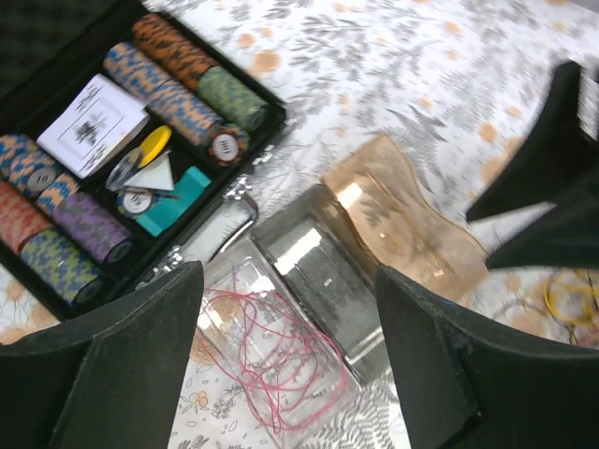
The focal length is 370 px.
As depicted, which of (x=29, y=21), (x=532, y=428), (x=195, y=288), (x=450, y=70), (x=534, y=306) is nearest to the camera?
(x=532, y=428)

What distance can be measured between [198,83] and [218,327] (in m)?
0.248

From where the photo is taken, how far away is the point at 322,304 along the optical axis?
0.371 meters

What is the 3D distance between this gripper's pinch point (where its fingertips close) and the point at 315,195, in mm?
209

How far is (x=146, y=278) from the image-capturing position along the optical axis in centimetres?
34.1

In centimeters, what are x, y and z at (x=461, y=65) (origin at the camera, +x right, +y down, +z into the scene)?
(20.7, -19.9, 44.3)

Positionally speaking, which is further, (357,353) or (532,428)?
(357,353)

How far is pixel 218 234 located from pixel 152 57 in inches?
7.88

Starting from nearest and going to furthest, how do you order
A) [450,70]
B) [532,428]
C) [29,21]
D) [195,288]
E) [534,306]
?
[532,428] < [195,288] < [29,21] < [534,306] < [450,70]

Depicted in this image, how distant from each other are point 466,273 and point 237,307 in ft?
0.795

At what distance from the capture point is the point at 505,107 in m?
0.433

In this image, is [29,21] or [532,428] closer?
[532,428]

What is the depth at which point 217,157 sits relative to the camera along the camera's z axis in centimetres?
38.0

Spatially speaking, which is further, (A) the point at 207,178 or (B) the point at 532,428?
(A) the point at 207,178

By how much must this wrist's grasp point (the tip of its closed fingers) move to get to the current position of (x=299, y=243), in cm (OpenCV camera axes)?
(0.9, -0.2, 23.4)

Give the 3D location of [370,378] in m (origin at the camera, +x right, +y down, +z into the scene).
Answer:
(0.076, 0.146, 0.354)

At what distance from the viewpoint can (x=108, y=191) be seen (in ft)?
1.190

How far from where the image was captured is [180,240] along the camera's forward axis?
13.57 inches

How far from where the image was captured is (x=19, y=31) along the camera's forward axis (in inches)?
13.21

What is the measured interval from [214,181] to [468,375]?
31.4cm

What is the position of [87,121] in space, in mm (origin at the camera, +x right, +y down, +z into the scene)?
(-209, -109, 371)

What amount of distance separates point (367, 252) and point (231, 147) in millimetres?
170

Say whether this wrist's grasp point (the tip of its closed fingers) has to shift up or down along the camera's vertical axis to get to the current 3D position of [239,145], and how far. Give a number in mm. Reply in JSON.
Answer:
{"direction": "up", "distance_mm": 100}

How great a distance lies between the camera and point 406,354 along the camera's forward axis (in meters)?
0.108

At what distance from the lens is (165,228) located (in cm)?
34.6

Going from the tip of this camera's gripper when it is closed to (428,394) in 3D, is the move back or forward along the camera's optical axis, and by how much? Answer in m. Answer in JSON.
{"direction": "back", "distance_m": 0.058}

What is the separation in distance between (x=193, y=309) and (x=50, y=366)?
81 mm
